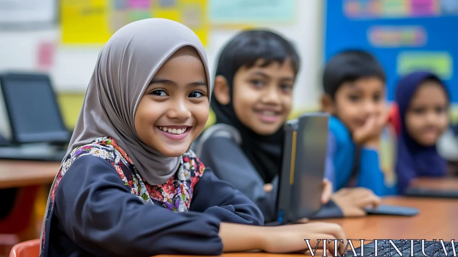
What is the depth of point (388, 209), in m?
1.604
